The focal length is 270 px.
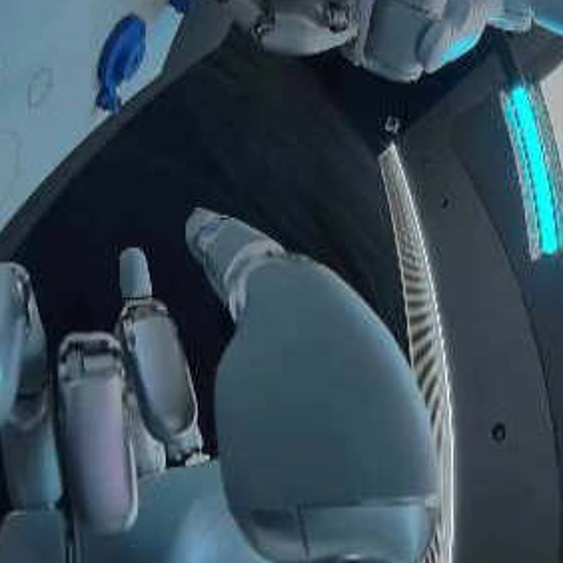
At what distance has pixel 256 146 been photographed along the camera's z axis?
115.1 cm

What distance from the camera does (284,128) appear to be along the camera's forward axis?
1389 millimetres

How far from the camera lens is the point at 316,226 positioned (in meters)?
1.248

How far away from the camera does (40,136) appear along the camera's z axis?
14.0 centimetres

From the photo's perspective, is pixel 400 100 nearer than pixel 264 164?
No

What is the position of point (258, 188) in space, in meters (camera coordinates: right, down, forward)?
(-0.084, -0.296, 1.056)

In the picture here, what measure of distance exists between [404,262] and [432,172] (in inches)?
26.56

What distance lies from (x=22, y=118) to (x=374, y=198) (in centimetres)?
208.6

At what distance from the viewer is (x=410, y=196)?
2047 mm

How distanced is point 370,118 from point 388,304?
1627 millimetres

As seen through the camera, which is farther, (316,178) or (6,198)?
(316,178)

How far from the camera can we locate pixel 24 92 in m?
0.100

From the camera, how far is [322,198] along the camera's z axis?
1384 millimetres

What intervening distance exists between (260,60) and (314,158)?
2.183 ft

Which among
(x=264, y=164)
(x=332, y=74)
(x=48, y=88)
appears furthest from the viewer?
(x=332, y=74)

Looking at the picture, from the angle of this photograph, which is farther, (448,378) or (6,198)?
(448,378)

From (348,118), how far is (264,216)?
1.754m

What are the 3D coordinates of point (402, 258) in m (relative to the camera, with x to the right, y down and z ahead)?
(0.857, -0.135, 1.848)

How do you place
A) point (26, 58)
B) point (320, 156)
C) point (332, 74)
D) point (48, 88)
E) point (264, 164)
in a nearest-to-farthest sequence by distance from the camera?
point (26, 58) < point (48, 88) < point (264, 164) < point (320, 156) < point (332, 74)

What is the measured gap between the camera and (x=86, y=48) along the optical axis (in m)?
0.141

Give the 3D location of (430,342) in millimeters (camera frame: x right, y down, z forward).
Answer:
(860, 255, 1436)

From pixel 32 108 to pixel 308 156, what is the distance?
1.452 meters

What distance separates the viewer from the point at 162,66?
0.335 meters
